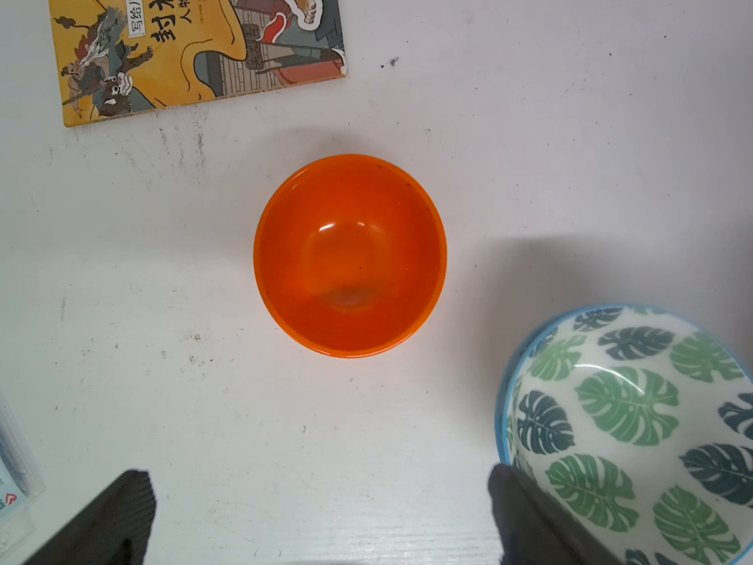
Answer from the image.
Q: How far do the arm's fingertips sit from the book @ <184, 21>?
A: 13.1 inches
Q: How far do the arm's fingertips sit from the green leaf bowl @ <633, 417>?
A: 8.9 inches
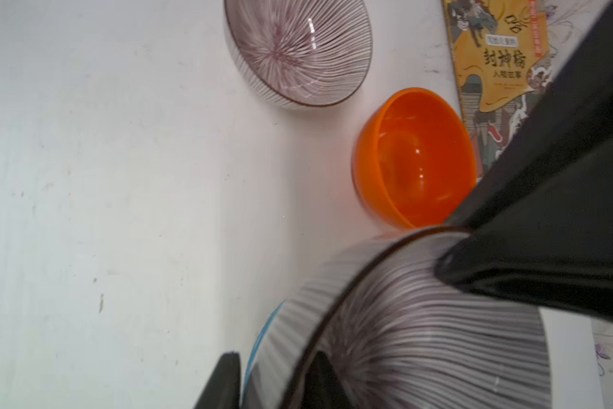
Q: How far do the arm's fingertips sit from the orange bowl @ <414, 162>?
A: 9.9 inches
